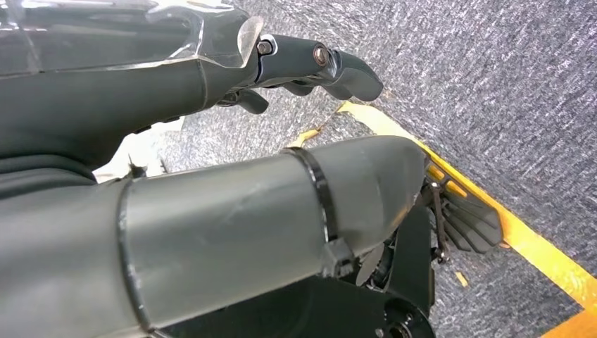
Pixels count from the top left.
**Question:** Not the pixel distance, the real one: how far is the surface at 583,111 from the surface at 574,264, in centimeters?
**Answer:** The distance is about 21.7 cm.

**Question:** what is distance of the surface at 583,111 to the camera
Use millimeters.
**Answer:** Depth: 410 mm.

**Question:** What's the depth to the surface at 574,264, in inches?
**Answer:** Approximately 17.0 in.

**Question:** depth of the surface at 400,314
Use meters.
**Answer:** The depth is 0.252 m.

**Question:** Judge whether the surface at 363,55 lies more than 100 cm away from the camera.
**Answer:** No.

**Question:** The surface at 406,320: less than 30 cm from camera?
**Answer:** Yes.

